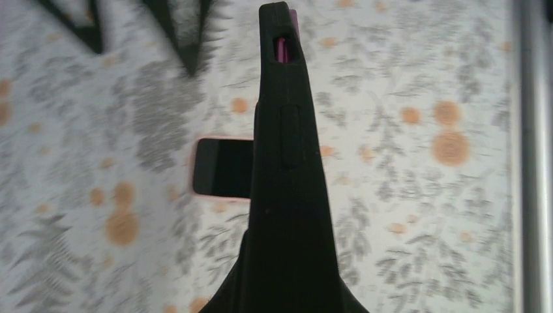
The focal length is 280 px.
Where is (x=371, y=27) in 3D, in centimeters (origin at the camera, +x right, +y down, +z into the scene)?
(11.6, -15.8, 34.7)

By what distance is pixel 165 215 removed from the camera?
0.347 meters

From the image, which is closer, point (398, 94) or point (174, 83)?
point (398, 94)

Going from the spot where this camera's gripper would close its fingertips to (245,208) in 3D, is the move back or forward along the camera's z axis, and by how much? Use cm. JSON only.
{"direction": "forward", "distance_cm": 23.9}

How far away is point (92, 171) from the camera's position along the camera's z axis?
37.1 cm

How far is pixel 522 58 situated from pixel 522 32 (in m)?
0.032

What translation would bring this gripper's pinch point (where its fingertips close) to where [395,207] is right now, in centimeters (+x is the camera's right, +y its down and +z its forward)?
(12.8, 2.3, 21.5)

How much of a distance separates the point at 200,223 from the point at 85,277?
16.4 cm

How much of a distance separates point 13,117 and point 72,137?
10.6 centimetres

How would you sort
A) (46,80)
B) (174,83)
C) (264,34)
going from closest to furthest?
1. (264,34)
2. (174,83)
3. (46,80)

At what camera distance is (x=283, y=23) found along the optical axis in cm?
9.5

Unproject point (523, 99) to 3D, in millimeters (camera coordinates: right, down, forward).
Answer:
(272, -62, 309)

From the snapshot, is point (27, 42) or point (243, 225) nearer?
point (243, 225)

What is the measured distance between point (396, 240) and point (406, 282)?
4.4cm

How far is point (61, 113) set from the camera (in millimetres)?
393

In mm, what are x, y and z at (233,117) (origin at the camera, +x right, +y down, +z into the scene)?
(-56, -48, 354)

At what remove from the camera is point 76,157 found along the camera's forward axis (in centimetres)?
37.8

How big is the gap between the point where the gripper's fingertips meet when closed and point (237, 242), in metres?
0.247

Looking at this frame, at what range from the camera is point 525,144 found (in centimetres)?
30.2

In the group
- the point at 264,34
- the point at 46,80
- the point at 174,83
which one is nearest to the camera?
the point at 264,34

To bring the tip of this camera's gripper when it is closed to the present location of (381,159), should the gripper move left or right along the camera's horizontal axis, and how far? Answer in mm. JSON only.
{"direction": "right", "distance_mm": 116}

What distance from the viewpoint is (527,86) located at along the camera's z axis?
31.1cm

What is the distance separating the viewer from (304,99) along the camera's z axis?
6.7 centimetres

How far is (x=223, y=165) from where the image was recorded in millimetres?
335

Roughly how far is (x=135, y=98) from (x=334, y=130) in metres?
0.267

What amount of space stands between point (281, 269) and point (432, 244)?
31.1 centimetres

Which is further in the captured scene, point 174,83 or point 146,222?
point 174,83
